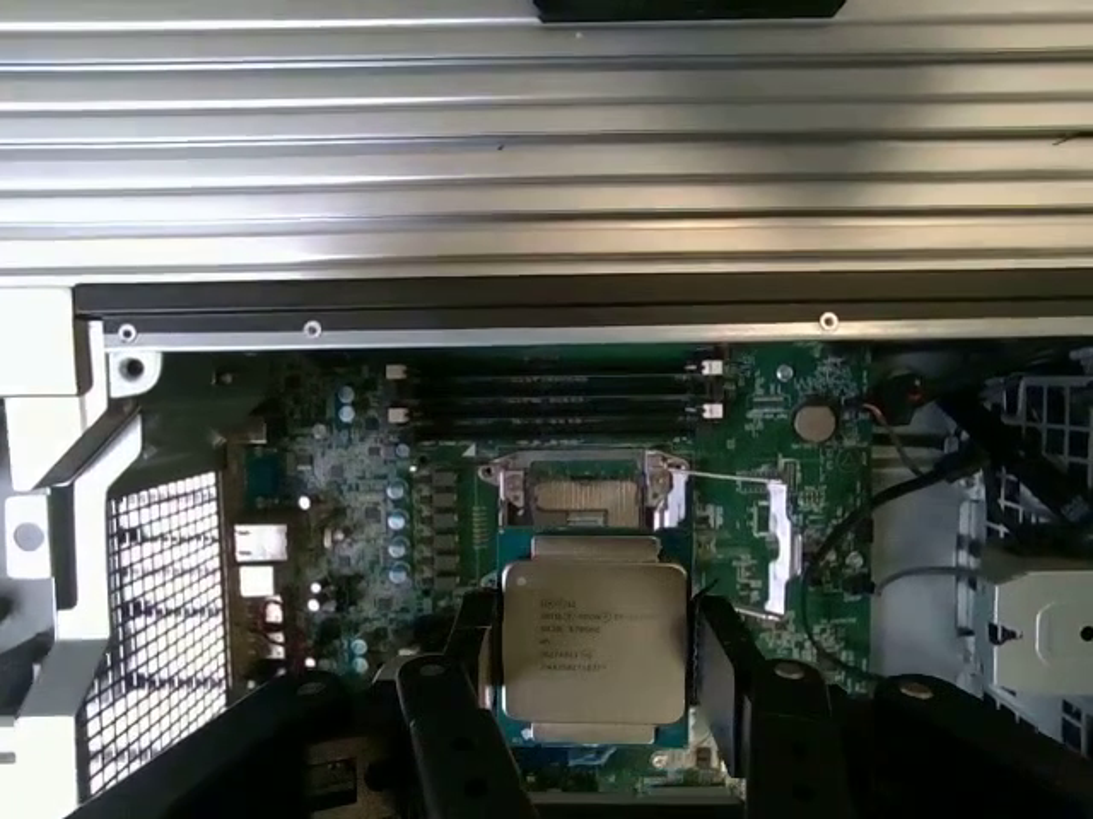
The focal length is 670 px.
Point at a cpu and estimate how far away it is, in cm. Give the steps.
Pixel: (593, 635)
Opposite edges: (594, 536), (594, 734)
Size in pixels = 734 - 536 = 198 px
Real size: about 4.0 cm
Depth = focal length * real size / size in pixels = 670 * 4.0 / 198 = 13.5 cm
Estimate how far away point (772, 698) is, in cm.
9.3
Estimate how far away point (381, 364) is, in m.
0.33
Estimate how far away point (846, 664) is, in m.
0.32
